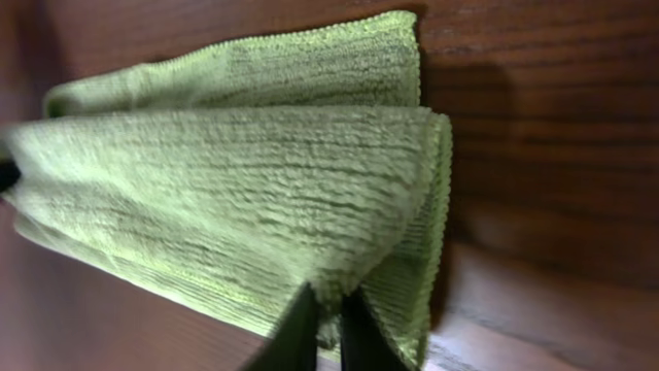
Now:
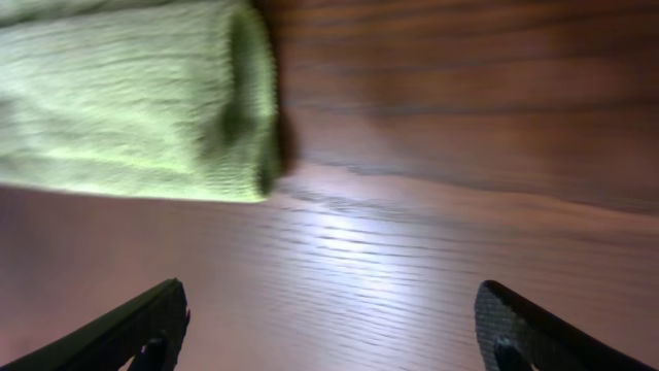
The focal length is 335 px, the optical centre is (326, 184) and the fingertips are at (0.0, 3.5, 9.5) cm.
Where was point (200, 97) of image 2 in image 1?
[372, 237]
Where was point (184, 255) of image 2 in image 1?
out of view
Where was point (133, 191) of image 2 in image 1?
[223, 317]
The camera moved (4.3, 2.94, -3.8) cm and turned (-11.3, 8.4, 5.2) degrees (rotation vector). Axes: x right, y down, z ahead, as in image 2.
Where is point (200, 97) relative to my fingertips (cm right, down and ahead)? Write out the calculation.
In image 1: (372, 237)
Lens distortion: small
With the camera's turn undone = (372, 237) rotated by (11.3, -8.4, -5.2) degrees = (324, 168)
Parallax in x = 324 - 200 = 124 px
Pixels from centre = 324 - 326 = -2 px
Depth = (focal length * move right - pixels from centre * move ahead) / parallax = (335 * 4.3 - (-2) * (-3.8)) / 124 = (1440.5 - 7.6) / 124 = 1432.9 / 124 = 11.6 cm
Right of the camera = (x - centre x) * depth / focal length = (200 - 326) * 11.6 / 335 = -4.4 cm
Down from the camera = (y - centre y) * depth / focal length = (97 - 184) * 11.6 / 335 = -3.0 cm
Offset = (right, down, depth) - fingertips = (-4.4, -3.0, 11.6) - (0.0, 3.5, 9.5) = (-4.4, -6.5, 2.1) cm
Would the fingertips close on that exact spot? no
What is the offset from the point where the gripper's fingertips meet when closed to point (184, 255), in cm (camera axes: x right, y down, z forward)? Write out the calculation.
In image 1: out of view, so can't triangulate
Estimated depth: about 21.2 cm
Right of the camera = (x - centre x) * depth / focal length = (184 - 326) * 21.2 / 335 = -9.0 cm
Down from the camera = (y - centre y) * depth / focal length = (255 - 184) * 21.2 / 335 = 4.5 cm
Offset = (right, down, depth) - fingertips = (-9.0, 4.5, 21.2) - (0.0, 3.5, 9.5) = (-9.0, 1.0, 11.7) cm
Would the fingertips close on that exact spot? no
